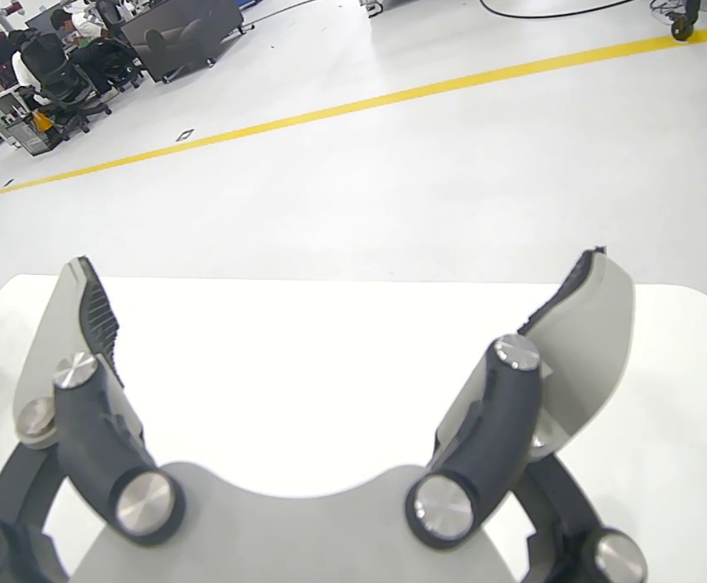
Operator: How far off is the spot at [33, 221] from whoever took this picture? Reply in plain English.
Robot: In this image, the depth of the spot at [33, 221] is roughly 177.2 cm.
Operator: How far does the camera sit from the spot at [618, 423]? Reply in plain English.
Robot: Relative to the camera, the spot at [618, 423] sits at a depth of 25.4 cm.
Operator: What's the distance from my viewpoint to the spot at [49, 257]? Reply in plain English.
Robot: Looking through the camera, the spot at [49, 257] is about 153.3 cm away.
Operator: The spot at [689, 319] is how far from the camera? Reply in plain English.
Robot: The spot at [689, 319] has a depth from the camera of 26.8 cm.
Operator: Camera-to-spot at [446, 26] range? Reply in plain English.
Robot: Looking through the camera, the spot at [446, 26] is about 193.8 cm away.
